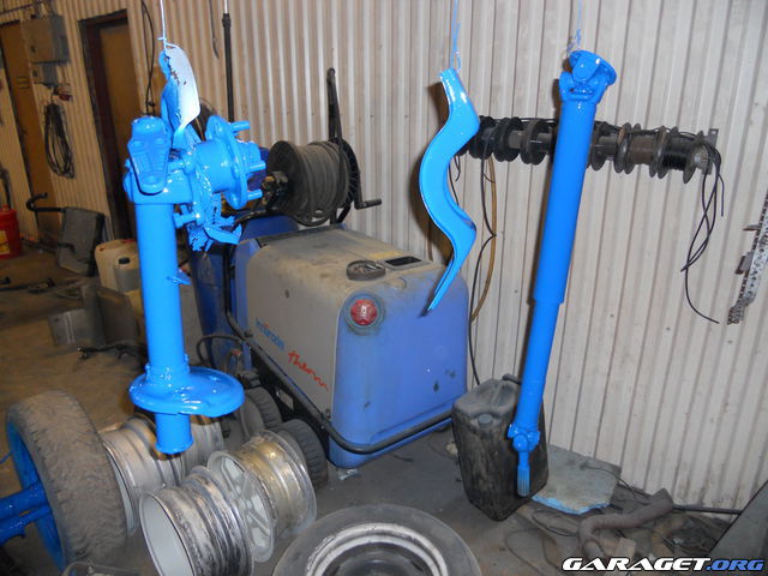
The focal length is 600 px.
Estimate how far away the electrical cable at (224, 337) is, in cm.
260.0
